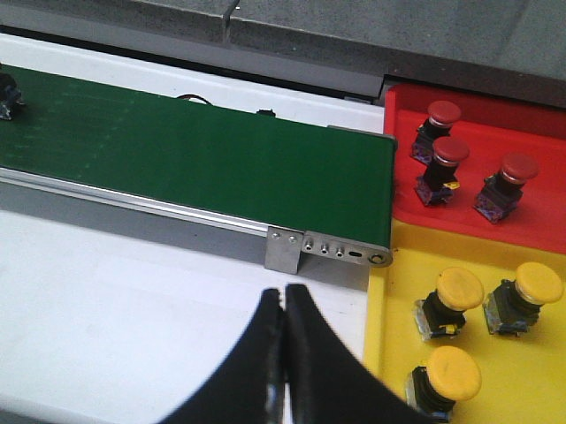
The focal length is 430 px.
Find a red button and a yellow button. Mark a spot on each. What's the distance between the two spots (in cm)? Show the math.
Red button: at (451, 149), depth ≈ 46.1 cm
Yellow button: at (453, 371), depth ≈ 30.9 cm
Gap across the image ≈ 18.4 cm
Depth gap = 46.1 - 30.9 = 15.2 cm
Straight-line distance = sqrt(gap across the image^2 + depth gap^2) = sqrt(18.4^2 + 15.2^2) = 23.9 cm
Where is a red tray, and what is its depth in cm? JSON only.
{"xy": [498, 127], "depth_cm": 61.1}
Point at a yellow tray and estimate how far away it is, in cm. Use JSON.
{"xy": [523, 368], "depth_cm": 39.1}
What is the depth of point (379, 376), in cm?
36.3
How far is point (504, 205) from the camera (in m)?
0.471
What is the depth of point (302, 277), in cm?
43.8
